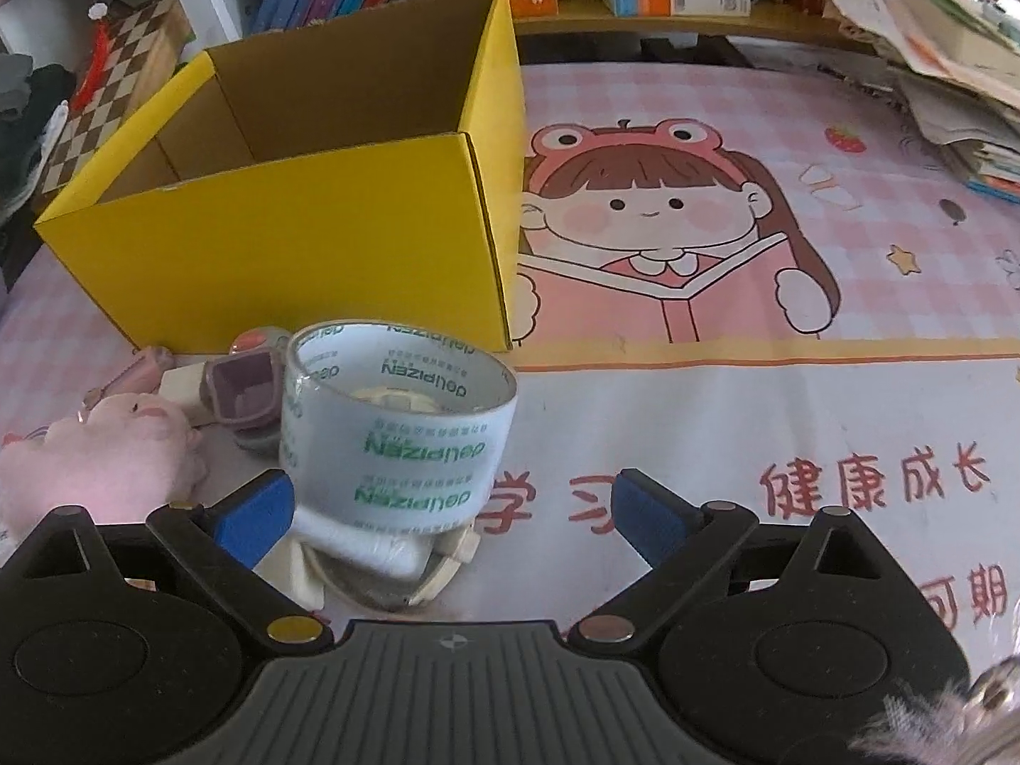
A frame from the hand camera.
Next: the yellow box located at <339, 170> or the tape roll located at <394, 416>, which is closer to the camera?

tape roll

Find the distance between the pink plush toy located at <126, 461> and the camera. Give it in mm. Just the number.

193

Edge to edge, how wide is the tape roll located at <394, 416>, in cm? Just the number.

7.2

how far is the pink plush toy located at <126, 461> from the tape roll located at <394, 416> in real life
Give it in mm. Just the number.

133

